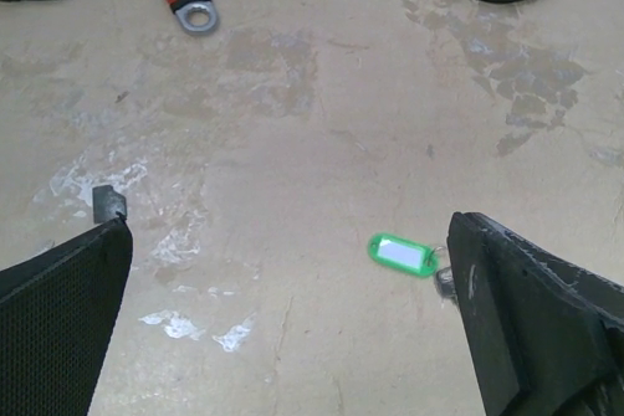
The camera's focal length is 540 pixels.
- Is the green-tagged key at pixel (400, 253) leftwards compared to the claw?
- no
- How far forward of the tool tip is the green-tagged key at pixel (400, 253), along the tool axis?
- approximately 10.3 cm
